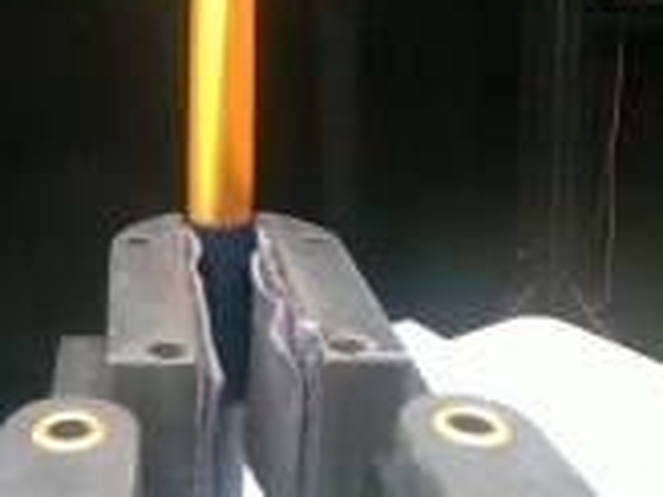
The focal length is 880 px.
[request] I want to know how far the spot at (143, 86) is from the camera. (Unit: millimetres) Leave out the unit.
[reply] 1123
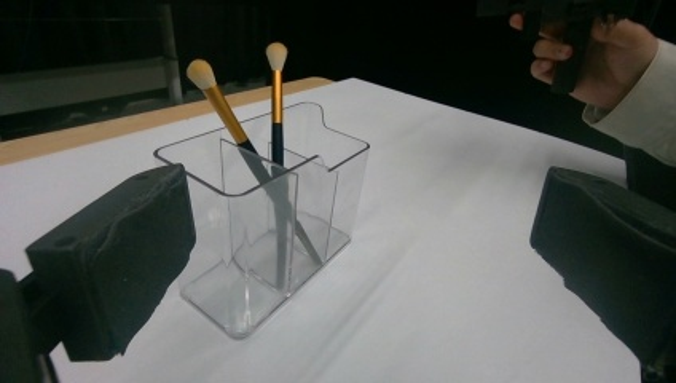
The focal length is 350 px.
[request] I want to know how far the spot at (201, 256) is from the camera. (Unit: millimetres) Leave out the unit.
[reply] 180
